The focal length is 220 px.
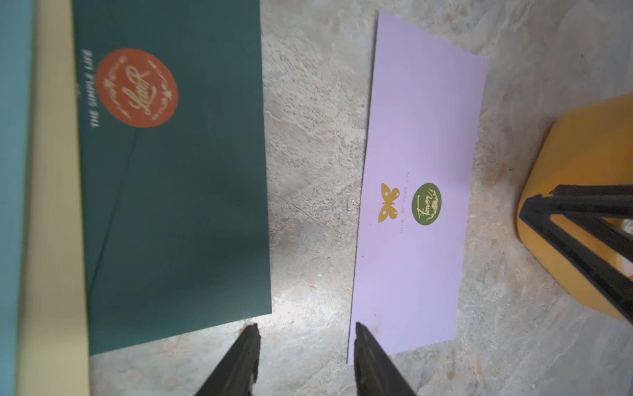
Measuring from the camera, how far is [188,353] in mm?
117

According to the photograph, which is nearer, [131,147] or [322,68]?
[131,147]

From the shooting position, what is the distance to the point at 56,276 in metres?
0.093

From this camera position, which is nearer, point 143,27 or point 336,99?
point 143,27

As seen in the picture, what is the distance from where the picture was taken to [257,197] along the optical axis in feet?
0.393

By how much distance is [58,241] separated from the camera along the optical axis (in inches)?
3.61

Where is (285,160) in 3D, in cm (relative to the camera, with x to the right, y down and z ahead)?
(-1.4, -2.4, 12.4)

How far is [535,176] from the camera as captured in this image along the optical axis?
0.205 metres

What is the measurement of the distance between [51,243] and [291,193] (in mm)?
105

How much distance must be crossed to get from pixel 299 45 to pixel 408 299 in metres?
0.179

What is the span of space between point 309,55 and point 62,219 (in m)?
0.135

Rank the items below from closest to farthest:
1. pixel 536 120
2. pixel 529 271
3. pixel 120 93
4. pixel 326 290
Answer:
pixel 120 93
pixel 326 290
pixel 536 120
pixel 529 271

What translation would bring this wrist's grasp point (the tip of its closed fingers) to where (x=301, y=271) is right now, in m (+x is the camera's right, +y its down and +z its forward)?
(-0.005, -0.013, 0.041)

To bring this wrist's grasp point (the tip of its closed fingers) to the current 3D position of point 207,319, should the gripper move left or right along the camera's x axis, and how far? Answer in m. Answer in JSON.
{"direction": "left", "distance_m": 0.054}

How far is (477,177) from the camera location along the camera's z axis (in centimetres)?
18.8

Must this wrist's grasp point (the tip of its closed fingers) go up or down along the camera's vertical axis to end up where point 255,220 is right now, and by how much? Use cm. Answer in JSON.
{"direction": "up", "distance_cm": 4.2}

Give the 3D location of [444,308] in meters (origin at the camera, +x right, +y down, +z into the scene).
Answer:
(0.117, 0.084, 0.191)

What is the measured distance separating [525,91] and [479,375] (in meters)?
0.261

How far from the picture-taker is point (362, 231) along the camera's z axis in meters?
0.149

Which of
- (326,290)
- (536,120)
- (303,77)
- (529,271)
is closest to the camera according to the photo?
(303,77)

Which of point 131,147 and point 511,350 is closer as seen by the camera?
point 131,147

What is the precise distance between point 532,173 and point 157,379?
32.6 centimetres

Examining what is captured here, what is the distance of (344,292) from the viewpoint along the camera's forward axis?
0.491 feet

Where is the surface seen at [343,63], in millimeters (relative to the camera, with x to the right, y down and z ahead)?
(20, -78, 130)

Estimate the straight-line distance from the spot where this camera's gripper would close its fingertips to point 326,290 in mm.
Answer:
50

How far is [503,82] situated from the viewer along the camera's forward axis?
18.7 centimetres

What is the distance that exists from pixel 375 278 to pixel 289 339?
0.069 meters
